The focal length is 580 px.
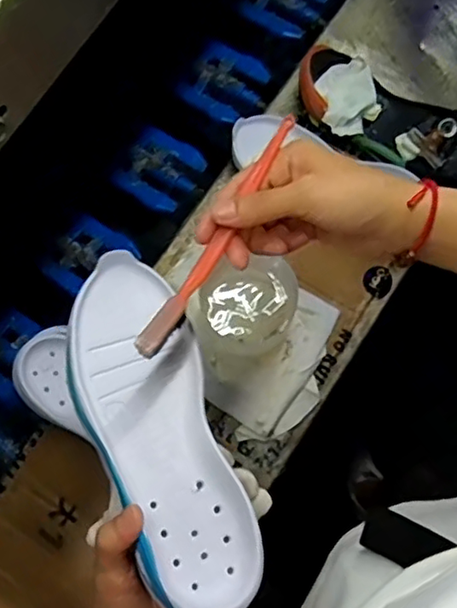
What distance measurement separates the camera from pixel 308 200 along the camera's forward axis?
0.338m

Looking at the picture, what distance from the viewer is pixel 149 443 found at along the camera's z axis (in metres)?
0.381

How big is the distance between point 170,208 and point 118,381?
356mm

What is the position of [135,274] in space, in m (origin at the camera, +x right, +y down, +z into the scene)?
(-0.065, -0.020, 0.408)

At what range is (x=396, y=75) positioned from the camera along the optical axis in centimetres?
72.5

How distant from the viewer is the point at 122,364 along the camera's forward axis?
15.76 inches

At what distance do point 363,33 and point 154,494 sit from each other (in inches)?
24.47

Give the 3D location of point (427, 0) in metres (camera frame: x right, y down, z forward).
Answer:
(0.243, -0.371, 0.739)

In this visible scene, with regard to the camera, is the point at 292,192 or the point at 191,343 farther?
the point at 191,343

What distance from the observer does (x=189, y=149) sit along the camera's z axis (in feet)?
2.406

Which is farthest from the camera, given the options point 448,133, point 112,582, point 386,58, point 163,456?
point 386,58

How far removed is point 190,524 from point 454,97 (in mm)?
601

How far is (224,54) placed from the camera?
0.765 metres

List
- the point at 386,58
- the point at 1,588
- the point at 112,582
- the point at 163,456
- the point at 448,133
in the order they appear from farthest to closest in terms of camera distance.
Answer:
the point at 386,58, the point at 448,133, the point at 1,588, the point at 163,456, the point at 112,582

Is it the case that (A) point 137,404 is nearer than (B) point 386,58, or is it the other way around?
(A) point 137,404

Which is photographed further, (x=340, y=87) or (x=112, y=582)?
(x=340, y=87)

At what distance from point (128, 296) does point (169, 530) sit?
15.8cm

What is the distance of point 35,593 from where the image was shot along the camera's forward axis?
0.569 meters

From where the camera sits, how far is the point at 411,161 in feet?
2.173

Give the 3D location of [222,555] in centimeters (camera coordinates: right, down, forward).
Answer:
(-0.4, 16.0, 36.3)

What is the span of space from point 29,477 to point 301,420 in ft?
0.945

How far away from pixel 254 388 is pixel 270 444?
61mm

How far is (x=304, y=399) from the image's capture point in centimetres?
60.8
